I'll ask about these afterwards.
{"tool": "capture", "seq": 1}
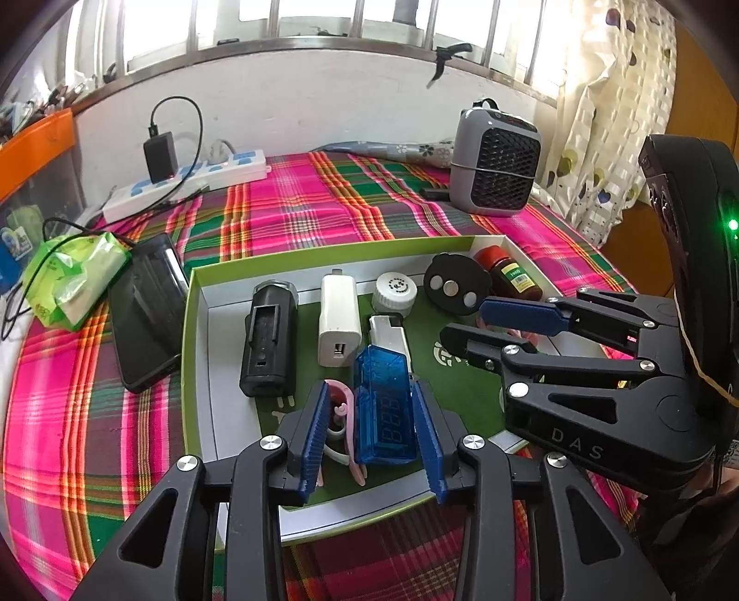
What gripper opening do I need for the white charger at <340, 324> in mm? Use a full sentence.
A grasp on the white charger at <340, 324> requires a jaw opening of about 20 millimeters.
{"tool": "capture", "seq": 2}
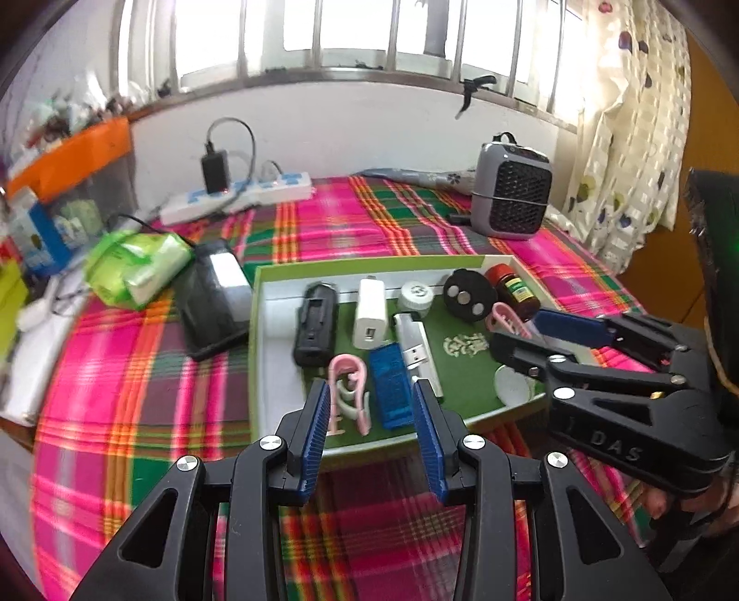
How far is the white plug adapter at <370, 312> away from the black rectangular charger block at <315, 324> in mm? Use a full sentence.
The direct distance between the white plug adapter at <370, 312> and the black rectangular charger block at <315, 324> works out to 38 millimeters.
